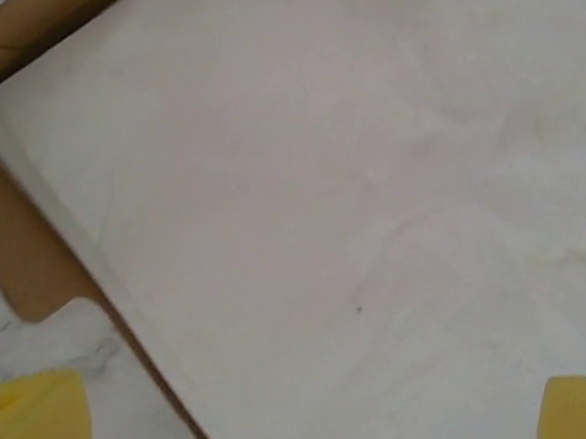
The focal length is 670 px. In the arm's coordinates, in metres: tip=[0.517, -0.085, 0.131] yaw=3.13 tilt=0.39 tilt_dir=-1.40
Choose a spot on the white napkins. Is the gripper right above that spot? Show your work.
White napkins: pixel (446, 110)
Spot straight below the gripper: (339, 269)
Gap right in the image: about 0.027 m
Gap up in the image: about 0.043 m
Image right, in the arm's axes = (cos(yaw), sin(yaw)) = (cos(3.13), sin(3.13)) = (-1.000, 0.012)
Image up, in the arm's axes = (-sin(yaw), cos(yaw)) = (-0.012, -1.000)
Move = gap right * image right + gap up * image up = 0.027 * (-1.000, 0.012) + 0.043 * (-0.012, -1.000) = (-0.028, -0.043) m
New position = tip + move = (0.517, -0.085) + (-0.028, -0.043) = (0.489, -0.128) m
Distance to move = sqrt((-0.028)^2 + (-0.043)^2) = 0.051 m
Lined up (within 0.02 m)? 0.051 >= 0.02, so no
